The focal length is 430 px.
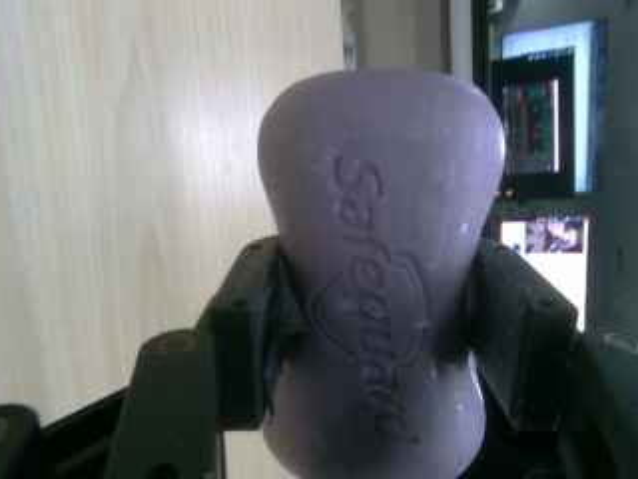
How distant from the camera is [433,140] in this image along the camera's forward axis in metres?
0.075

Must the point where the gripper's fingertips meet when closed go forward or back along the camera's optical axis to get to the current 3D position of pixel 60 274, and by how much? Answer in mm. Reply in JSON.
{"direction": "forward", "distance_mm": 61}

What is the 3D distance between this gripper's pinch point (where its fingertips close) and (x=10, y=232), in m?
0.129

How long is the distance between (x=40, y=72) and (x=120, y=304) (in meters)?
0.100

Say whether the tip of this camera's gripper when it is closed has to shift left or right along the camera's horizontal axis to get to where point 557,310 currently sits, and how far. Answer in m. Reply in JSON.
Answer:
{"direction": "right", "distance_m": 0.026}

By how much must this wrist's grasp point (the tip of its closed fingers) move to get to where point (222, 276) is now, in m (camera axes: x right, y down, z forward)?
(-0.074, 0.015, 0.165)

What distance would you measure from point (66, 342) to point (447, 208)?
16.5 cm

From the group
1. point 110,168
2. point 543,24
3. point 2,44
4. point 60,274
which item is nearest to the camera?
point 2,44

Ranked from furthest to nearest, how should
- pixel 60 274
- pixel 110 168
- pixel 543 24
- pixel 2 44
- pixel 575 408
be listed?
pixel 543 24
pixel 110 168
pixel 60 274
pixel 2 44
pixel 575 408

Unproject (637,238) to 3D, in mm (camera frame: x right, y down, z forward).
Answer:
(2381, -7, 3136)

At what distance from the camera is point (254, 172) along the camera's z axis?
0.314 meters

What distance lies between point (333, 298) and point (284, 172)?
0.025 metres

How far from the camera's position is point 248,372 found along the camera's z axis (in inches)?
2.84

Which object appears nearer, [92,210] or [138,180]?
[92,210]

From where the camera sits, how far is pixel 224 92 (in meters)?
0.278

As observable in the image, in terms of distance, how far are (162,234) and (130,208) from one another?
25 millimetres

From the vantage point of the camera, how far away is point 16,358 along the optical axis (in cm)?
15.7

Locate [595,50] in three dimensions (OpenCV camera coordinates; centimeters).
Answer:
(198.5, -135.4, 302.3)

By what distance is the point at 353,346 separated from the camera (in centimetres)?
8.2

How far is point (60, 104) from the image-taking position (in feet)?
0.565

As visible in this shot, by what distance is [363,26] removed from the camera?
5.912ft

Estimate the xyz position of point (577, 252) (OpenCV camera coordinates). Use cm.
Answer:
(150.5, 7.6, 245.8)

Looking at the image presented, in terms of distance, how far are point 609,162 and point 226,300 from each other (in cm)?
382.1

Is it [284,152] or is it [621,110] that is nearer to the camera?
[284,152]

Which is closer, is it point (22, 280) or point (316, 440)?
point (316, 440)

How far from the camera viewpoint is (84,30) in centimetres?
18.2

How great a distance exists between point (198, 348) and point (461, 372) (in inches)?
2.03
